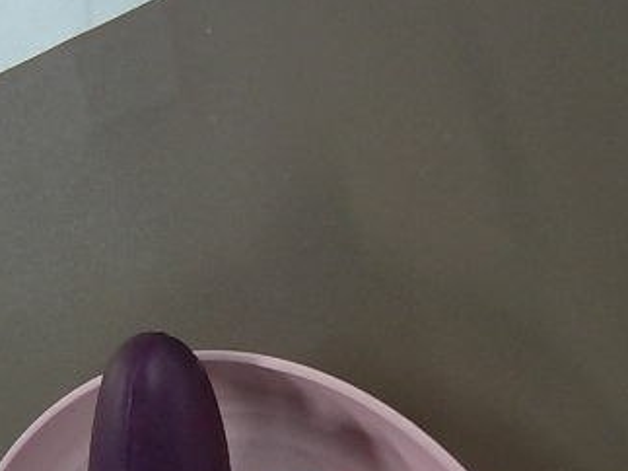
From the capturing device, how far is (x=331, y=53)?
275 millimetres

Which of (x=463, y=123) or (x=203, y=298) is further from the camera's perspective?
(x=203, y=298)

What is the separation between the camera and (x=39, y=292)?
0.311 m

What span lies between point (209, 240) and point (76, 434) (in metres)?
0.073

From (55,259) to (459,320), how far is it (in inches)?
5.62

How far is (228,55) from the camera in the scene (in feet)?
0.945

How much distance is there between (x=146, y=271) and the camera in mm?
295

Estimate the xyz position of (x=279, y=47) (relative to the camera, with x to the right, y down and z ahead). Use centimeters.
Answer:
(-1.1, -5.8, 28.1)

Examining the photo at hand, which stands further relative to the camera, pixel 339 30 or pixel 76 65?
pixel 76 65

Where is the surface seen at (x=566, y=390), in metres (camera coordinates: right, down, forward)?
(0.067, 0.041, 0.241)

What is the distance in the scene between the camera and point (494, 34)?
0.256 metres

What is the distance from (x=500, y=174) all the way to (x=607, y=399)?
6.6 centimetres

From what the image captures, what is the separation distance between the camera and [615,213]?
0.240 metres

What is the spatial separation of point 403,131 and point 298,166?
0.111 ft

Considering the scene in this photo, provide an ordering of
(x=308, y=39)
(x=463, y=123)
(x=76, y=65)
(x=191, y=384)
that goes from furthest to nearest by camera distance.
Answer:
(x=76, y=65)
(x=308, y=39)
(x=463, y=123)
(x=191, y=384)

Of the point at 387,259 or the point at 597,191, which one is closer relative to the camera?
the point at 597,191

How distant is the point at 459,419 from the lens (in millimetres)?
251

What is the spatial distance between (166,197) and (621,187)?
0.454 feet

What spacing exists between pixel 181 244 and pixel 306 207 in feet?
0.147

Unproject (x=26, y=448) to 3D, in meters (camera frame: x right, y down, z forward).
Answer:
(-0.089, 0.066, 0.273)

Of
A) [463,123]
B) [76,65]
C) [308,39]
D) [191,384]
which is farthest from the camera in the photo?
[76,65]

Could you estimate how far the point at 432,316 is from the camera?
257mm

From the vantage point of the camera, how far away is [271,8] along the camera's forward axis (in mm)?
283
